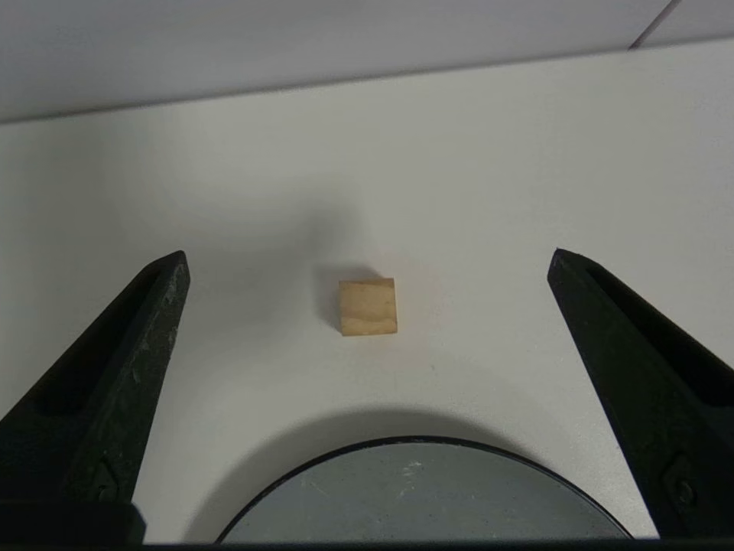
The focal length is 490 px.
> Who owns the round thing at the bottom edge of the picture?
Can't tell from the photo
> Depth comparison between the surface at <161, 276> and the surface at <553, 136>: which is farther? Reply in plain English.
I think the surface at <553, 136>.
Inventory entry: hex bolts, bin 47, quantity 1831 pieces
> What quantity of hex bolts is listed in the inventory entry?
1831 pieces
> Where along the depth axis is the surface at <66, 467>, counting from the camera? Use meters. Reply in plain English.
Roughly 0.061 metres from the viewpoint.
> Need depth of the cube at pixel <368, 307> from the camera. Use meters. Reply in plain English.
The depth is 0.230 metres.
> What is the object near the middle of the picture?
A small wooden cube
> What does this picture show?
A small wooden cube sits on a white surface between two dark gripper fingers, with part of a round grey object at the bottom edge.
